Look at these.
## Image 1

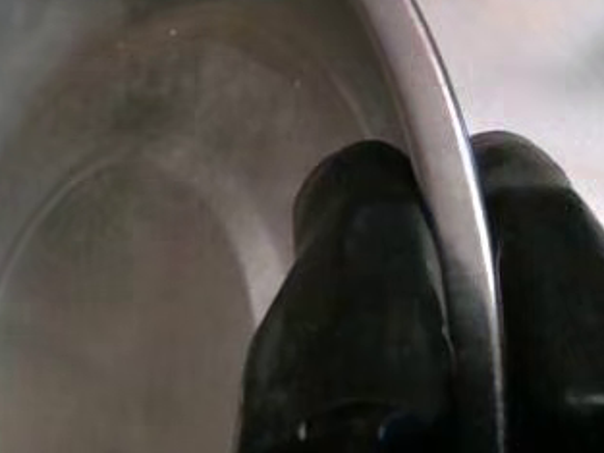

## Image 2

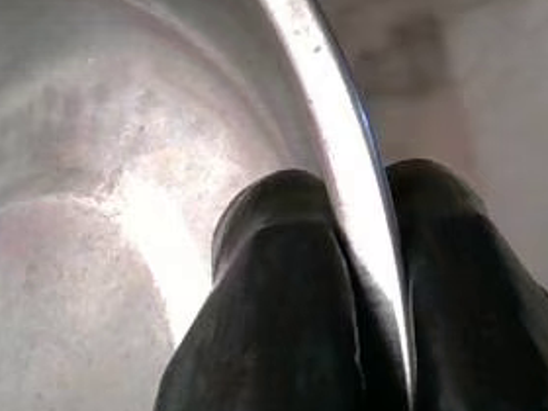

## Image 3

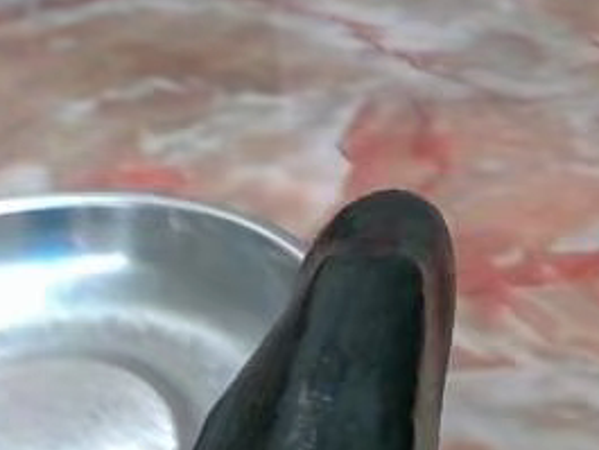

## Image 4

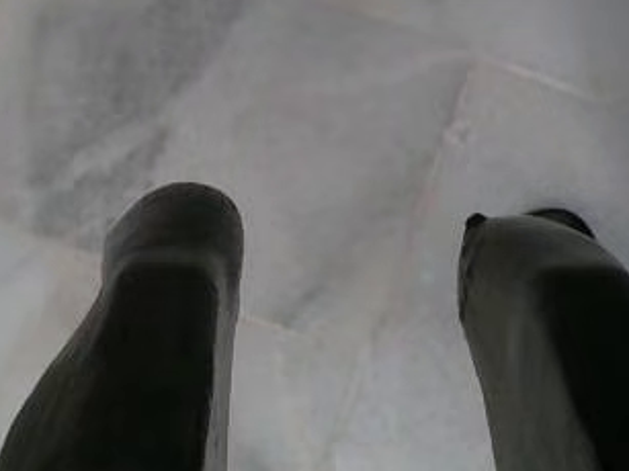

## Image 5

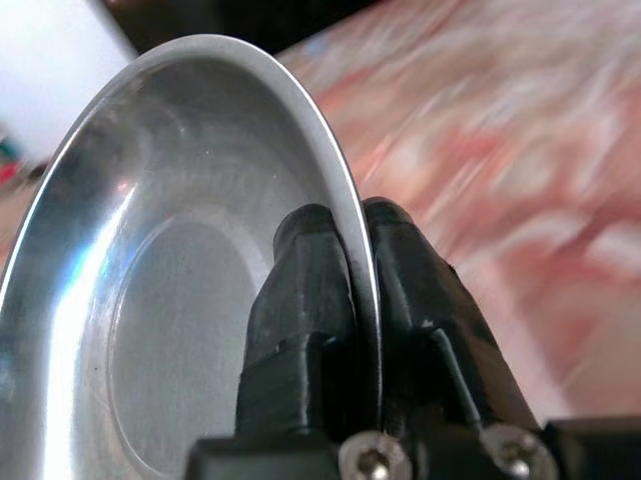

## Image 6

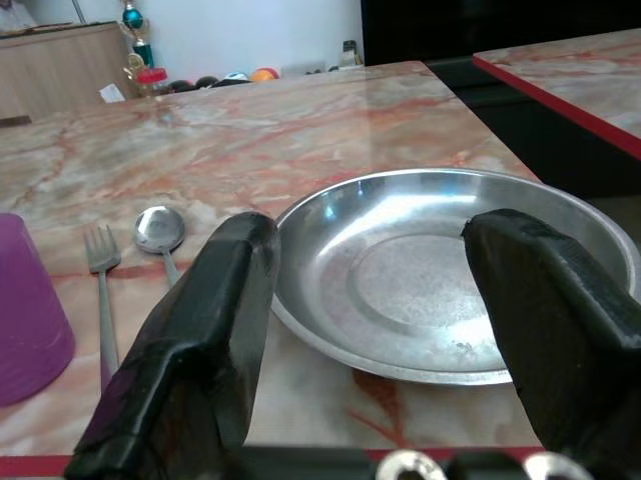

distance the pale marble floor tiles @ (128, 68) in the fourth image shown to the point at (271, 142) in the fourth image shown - 13 cm
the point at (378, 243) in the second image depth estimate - 7 cm
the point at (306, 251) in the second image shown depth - 7 cm
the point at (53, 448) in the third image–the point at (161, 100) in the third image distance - 24 cm
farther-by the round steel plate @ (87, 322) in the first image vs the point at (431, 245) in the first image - 9 cm
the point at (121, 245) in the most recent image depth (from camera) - 34 cm
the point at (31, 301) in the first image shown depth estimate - 17 cm
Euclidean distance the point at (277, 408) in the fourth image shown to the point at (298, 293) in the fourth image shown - 9 cm
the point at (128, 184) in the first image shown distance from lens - 16 cm
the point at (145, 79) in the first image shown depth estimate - 15 cm
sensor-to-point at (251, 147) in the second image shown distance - 12 cm
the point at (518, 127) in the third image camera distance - 41 cm
